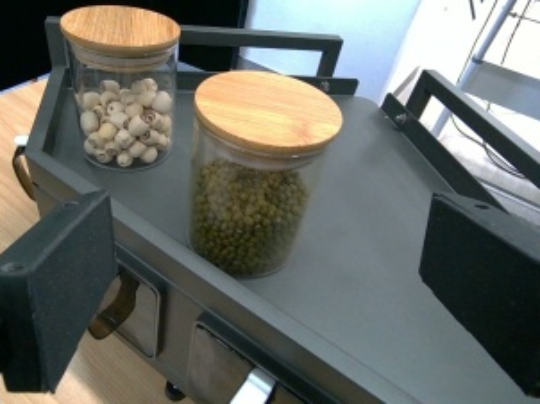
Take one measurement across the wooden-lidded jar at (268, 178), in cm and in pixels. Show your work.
Real size ≈ 5.6 cm
Edge pixels: (194, 148), (309, 195)
Size in the image = √((309 - 194)² + (195 - 148)²) = 124 px
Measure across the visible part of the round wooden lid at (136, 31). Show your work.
Real size ≈ 6.3 cm
Edge pixels: (63, 31), (179, 31)
Size in the image = 179 - 63 = 116 px
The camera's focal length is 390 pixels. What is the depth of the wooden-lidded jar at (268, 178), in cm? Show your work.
Depth = focal length · real size / size in the image = 390 · 5.6 / 124 = 17.6 cm
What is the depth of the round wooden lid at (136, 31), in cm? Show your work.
Depth = focal length · real size / size in the image = 390 · 6.3 / 116 = 21.2 cm
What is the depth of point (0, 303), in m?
0.062
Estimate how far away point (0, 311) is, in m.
0.063
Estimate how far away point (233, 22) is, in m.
1.438
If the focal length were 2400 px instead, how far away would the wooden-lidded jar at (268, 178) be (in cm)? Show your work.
Depth = focal length · real size / size in the image = 2400 · 5.6 / 124 = 108.4 cm
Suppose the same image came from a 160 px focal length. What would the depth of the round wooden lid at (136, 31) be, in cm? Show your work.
Depth = focal length · real size / size in the image = 160 · 6.3 / 116 = 8.7 cm
